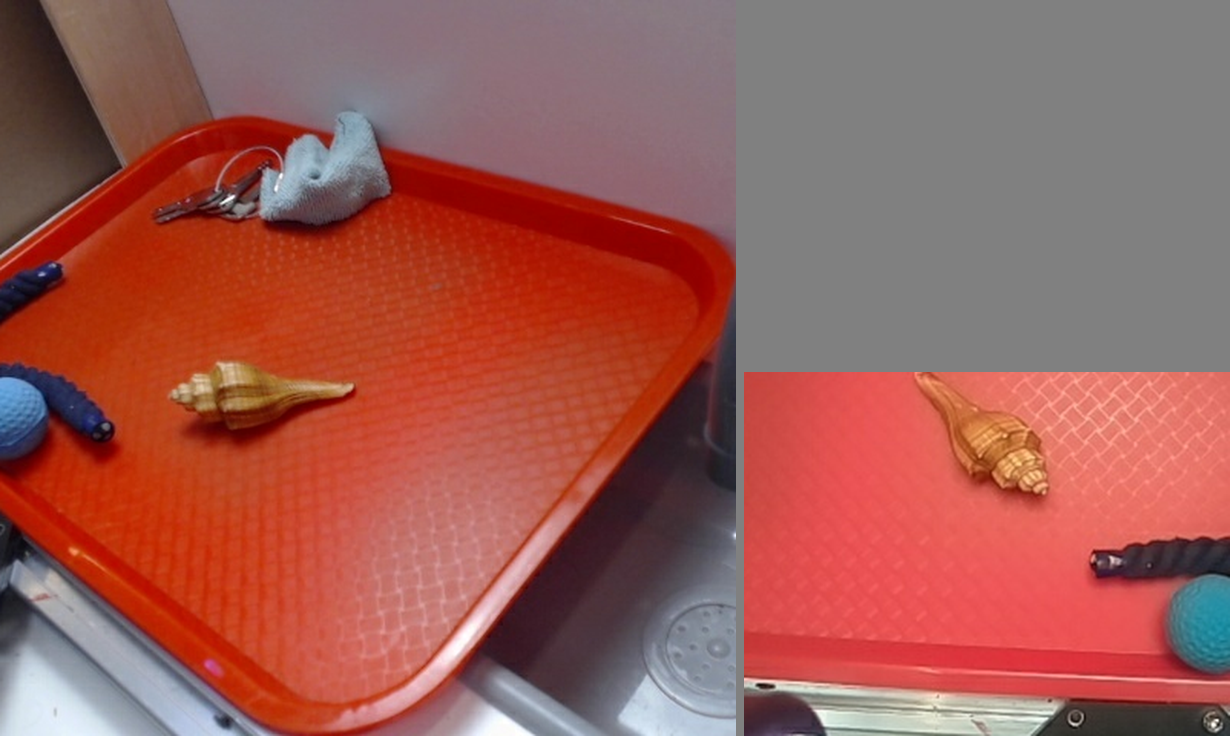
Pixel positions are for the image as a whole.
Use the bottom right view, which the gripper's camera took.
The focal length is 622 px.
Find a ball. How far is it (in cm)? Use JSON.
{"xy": [1214, 622], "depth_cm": 25.6}
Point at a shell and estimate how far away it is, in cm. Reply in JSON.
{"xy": [988, 436], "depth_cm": 27.0}
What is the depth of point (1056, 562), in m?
0.292
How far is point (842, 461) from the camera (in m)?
0.300
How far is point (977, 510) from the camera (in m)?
0.295
